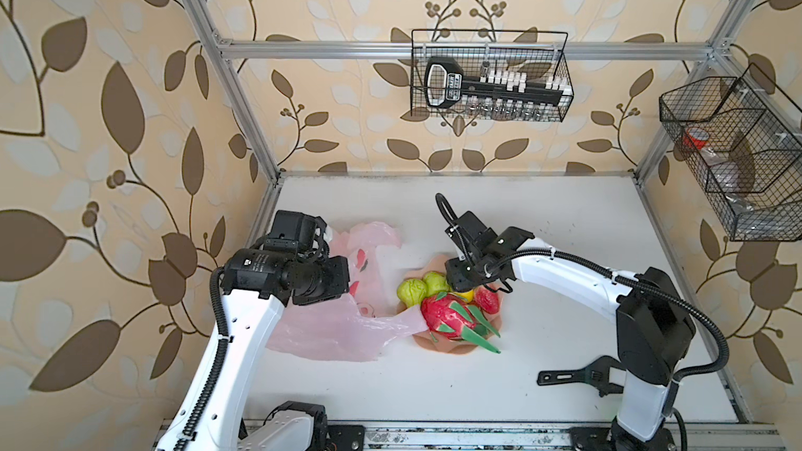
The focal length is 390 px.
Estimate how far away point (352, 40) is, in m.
0.931
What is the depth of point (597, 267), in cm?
53.1
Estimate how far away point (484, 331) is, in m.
0.816
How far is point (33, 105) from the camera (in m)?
0.537
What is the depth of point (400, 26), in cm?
90.4
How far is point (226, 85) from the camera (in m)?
0.991
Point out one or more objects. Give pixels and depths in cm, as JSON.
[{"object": "black socket set holder", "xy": [504, 94], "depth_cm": 85.4}]
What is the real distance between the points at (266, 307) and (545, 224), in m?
0.831
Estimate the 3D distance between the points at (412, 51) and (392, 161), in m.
0.393
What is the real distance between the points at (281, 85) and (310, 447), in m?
0.848
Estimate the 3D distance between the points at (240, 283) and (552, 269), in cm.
42.5
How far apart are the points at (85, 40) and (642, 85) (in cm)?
117.2
